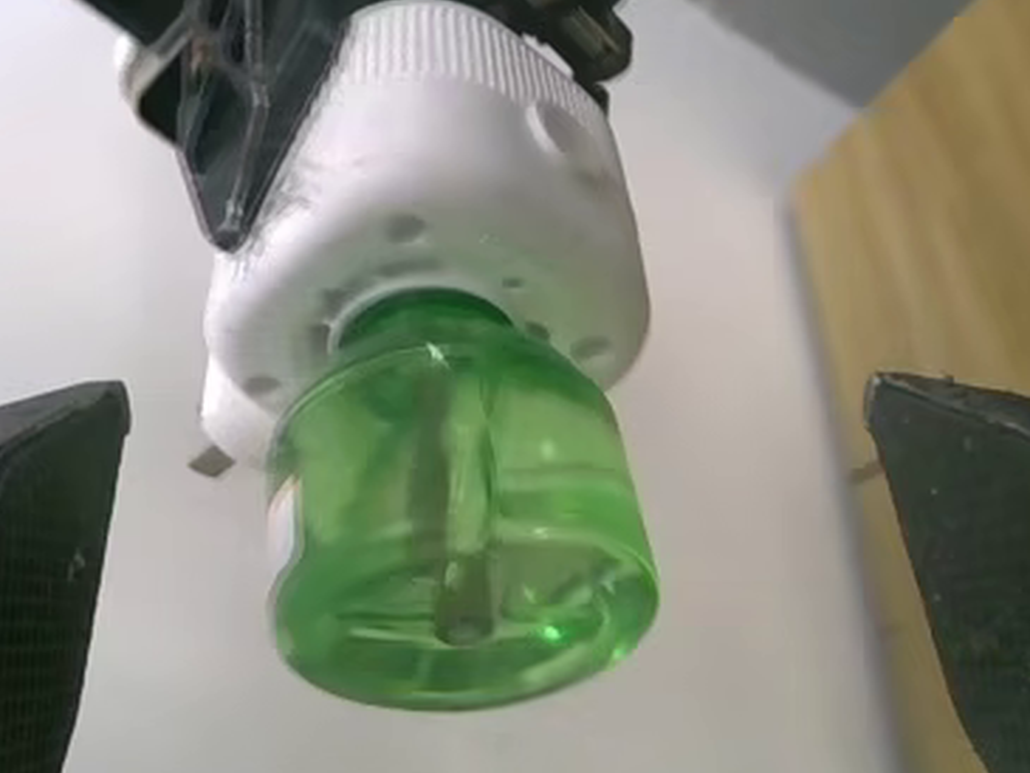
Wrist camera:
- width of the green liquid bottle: 3.6 cm
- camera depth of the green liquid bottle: 10.6 cm
